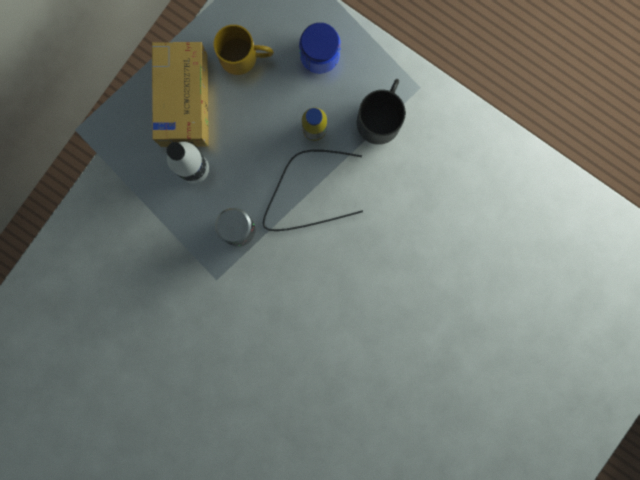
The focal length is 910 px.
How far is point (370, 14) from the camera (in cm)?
256.5
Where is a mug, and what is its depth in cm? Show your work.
Position in the image: (381, 115)
Endpoints: (375, 90), (386, 142)
Apparent size = sqrt((386 - 375)^2 + (142 - 90)^2) = 53 px
Physical size ≈ 10.0 cm
Distance = focal length * physical size / apparent size = 910 * 10.0 / 53 = 171.7 cm
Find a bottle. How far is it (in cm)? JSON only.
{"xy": [314, 124], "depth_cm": 165.7}
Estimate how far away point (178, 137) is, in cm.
169.1
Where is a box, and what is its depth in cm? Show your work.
Position in the image: (180, 93)
Endpoints: (152, 94), (207, 94)
Apparent size = 207 - 152 = 55 px
Physical size ≈ 10.3 cm
Distance = focal length * physical size / apparent size = 910 * 10.3 / 55 = 170.4 cm
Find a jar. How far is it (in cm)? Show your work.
Position in the image: (319, 48)
Endpoints: (320, 22), (320, 73)
Apparent size = 73 - 22 = 51 px
Physical size ≈ 10.2 cm
Distance = focal length * physical size / apparent size = 910 * 10.2 / 51 = 182.0 cm
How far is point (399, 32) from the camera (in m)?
2.563
